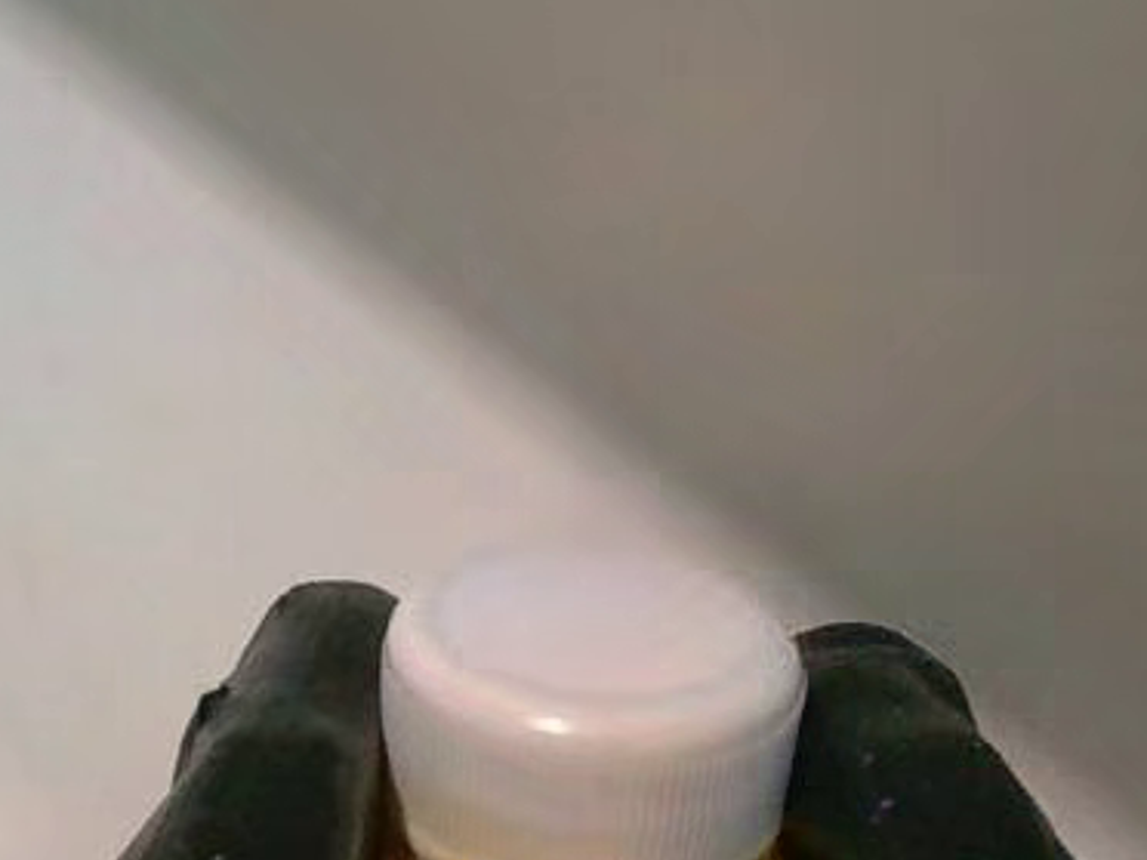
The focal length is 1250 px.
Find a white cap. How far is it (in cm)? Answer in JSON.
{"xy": [590, 704], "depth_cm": 7.0}
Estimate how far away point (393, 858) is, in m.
0.07
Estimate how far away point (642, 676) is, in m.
0.07
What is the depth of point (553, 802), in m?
0.07
